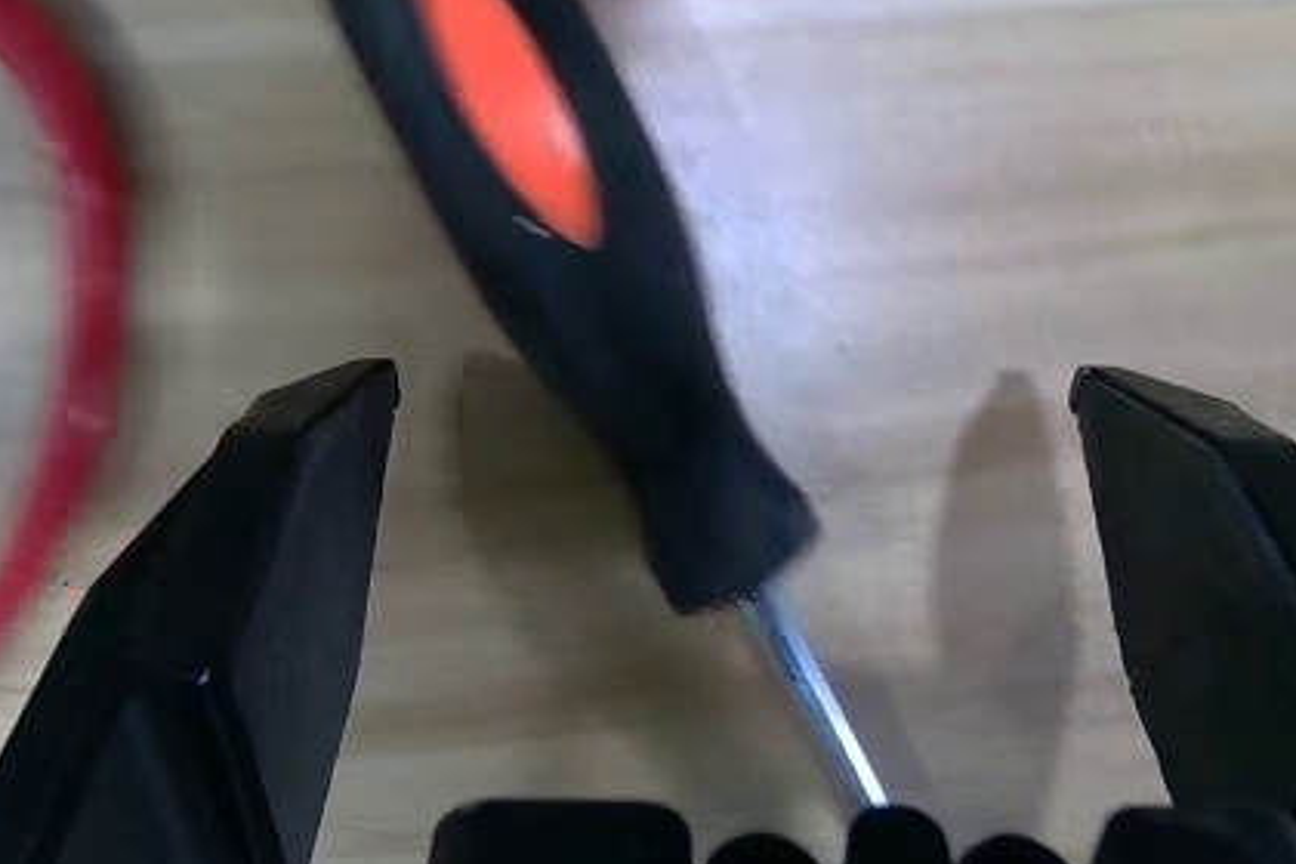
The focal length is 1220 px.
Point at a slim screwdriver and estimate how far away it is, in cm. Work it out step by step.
Position in the image: (566, 263)
Opposite edges: (525, 359), (698, 271)
Apparent span = √((698 - 525)² + (359 - 271)²) = 194 px
Actual span ≈ 1.9 cm
Distance = focal length · actual span / apparent span = 1220 · 1.9 / 194 = 11.9 cm
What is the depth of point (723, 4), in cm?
13.4
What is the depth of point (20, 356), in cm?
13.2
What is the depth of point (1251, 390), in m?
0.138
